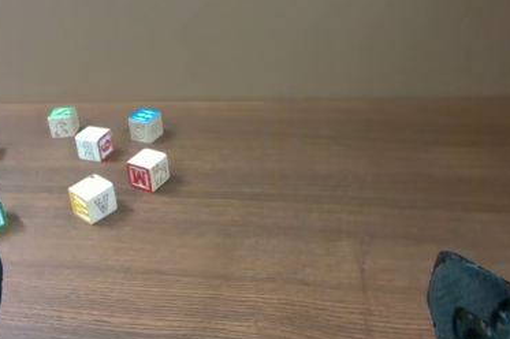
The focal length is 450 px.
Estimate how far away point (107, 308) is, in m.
0.32
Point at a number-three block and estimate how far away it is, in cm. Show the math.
Pixel: (148, 164)
Edge pixels: (127, 170), (168, 170)
Span in the image = 168 - 127 = 41 px
True span: about 4.1 cm
Depth = focal length * true span / span in the image = 450 * 4.1 / 41 = 45.0 cm
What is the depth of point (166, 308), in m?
0.32
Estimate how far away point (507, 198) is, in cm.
39.8
